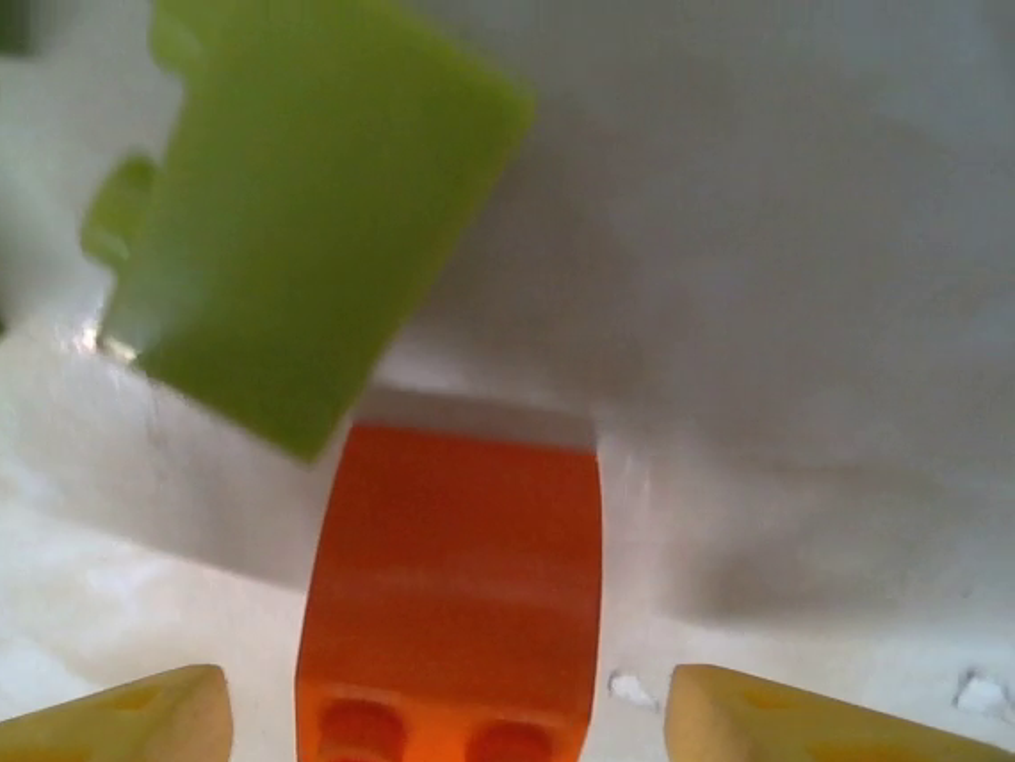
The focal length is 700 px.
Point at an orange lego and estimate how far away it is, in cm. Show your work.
Pixel: (447, 672)
Edge pixels: (308, 606), (598, 642)
Apparent size = sqrt((598 - 308)**2 + (642 - 606)**2) = 292 px
Real size ~ 3.1 cm
Depth = focal length * real size / apparent size = 700 * 3.1 / 292 = 7.4 cm
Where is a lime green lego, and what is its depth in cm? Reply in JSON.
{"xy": [341, 143], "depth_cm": 4.3}
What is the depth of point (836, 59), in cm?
6.5
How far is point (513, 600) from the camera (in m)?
0.076
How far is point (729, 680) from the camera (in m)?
0.083
